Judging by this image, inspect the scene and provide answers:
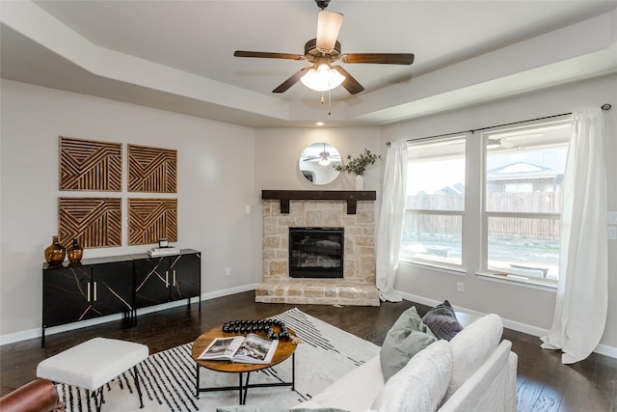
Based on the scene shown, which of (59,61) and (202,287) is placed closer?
(59,61)

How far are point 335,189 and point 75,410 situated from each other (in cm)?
374

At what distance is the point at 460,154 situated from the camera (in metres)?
4.00

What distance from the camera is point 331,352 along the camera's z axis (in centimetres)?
284

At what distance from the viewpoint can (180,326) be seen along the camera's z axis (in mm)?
3457

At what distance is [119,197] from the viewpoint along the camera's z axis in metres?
3.71

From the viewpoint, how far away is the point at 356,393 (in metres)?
1.55

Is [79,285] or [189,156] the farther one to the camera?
[189,156]

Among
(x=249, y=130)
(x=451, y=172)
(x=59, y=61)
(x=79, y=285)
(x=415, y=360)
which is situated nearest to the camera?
(x=415, y=360)

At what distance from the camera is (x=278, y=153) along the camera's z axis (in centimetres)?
490

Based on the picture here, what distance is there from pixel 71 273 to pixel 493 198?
15.3ft

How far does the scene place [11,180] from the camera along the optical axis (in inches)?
120

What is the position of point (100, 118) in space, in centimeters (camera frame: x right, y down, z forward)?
(-240, -101, 355)

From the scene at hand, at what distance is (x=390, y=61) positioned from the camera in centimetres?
229

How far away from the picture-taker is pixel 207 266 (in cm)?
446

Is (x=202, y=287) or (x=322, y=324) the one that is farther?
(x=202, y=287)

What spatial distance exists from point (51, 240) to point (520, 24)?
485cm

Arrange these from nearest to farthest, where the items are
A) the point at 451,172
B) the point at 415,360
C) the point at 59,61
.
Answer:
the point at 415,360 < the point at 59,61 < the point at 451,172

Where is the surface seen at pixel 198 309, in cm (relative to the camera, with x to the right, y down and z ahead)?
(-145, 135, 403)

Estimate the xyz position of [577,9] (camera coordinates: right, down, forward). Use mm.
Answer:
(1970, -1438, 2248)

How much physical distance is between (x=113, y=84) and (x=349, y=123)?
9.78 ft

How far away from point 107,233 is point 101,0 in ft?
8.00

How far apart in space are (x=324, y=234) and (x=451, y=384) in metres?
3.46
